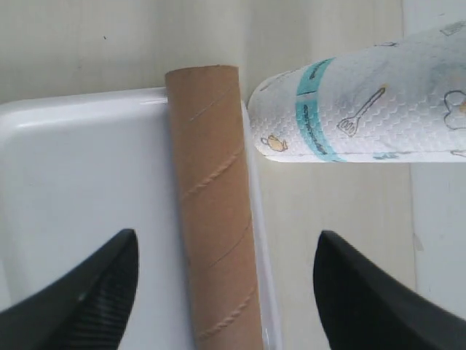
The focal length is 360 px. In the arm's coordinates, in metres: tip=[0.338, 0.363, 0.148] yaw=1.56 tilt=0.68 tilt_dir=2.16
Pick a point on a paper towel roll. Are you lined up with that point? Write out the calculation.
Paper towel roll: at (386, 102)
Spot straight below the gripper: (102, 205)
Gap right in the image: about 0.122 m
Gap up in the image: about 0.067 m
Image right, in the arm's axes = (cos(yaw), sin(yaw)) = (cos(1.56), sin(1.56)) = (0.011, 1.000)
Image up, in the arm's axes = (-sin(yaw), cos(yaw)) = (-1.000, 0.011)
Move = gap right * image right + gap up * image up = 0.122 * (0.011, 1.000) + 0.067 * (-1.000, 0.011) = (-0.066, 0.123) m
Goal = tip + move = (0.338, 0.363) + (-0.066, 0.123) = (0.272, 0.486) m
Distance to move = sqrt((-0.066)^2 + 0.123^2) = 0.140 m
Lined up (within 0.02 m)? 0.140 >= 0.02, so no
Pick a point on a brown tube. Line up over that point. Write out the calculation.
Brown tube: at (204, 100)
Spot straight below the gripper: (102, 205)
Gap right in the image: about 0.045 m
Gap up in the image: about 0.069 m
Image right, in the arm's axes = (cos(yaw), sin(yaw)) = (cos(1.56), sin(1.56)) = (0.011, 1.000)
Image up, in the arm's axes = (-sin(yaw), cos(yaw)) = (-1.000, 0.011)
Move = gap right * image right + gap up * image up = 0.045 * (0.011, 1.000) + 0.069 * (-1.000, 0.011) = (-0.069, 0.046) m
Goal = tip + move = (0.338, 0.363) + (-0.069, 0.046) = (0.269, 0.409) m
Distance to move = sqrt((-0.069)^2 + 0.046^2) = 0.083 m
Lined up before moving (within 0.02 m)? 0.083 >= 0.02, so no
